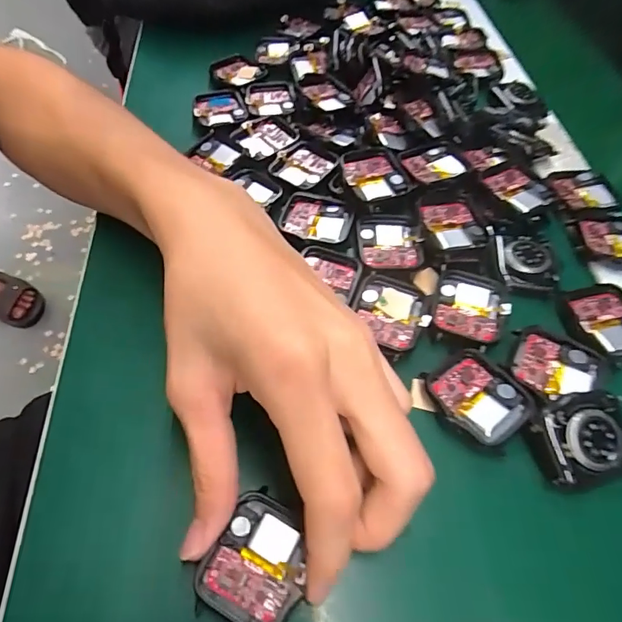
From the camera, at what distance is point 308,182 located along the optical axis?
0.986ft

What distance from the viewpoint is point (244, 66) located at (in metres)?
0.37

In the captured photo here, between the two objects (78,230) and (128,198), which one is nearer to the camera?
(128,198)

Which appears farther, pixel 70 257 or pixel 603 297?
pixel 70 257

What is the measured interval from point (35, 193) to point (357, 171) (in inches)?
53.54

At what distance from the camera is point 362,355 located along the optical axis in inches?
6.43

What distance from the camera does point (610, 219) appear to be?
29.1 centimetres

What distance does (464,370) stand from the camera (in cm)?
22.7

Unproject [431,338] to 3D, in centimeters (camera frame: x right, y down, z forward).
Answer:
(6.1, 1.4, 23.7)

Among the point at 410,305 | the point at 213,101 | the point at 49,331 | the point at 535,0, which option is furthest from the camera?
the point at 49,331

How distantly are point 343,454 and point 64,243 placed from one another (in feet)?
4.30

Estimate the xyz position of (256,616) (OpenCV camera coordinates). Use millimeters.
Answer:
(-20, 111, 165)

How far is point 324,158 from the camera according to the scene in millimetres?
312

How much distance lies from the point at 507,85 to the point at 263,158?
21.4cm

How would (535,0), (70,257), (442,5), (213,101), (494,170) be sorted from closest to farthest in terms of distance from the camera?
(494,170) < (213,101) < (442,5) < (535,0) < (70,257)

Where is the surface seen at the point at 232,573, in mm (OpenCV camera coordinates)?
(-30, 100, 173)

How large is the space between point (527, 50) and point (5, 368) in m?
1.14

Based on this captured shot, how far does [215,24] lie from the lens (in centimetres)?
41.6

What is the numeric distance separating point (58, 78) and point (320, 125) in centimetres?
17.6

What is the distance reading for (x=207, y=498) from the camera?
0.17 m

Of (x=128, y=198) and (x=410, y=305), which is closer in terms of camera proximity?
(x=128, y=198)

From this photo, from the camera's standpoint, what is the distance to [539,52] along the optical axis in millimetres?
564

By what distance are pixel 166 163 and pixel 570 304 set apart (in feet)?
0.74
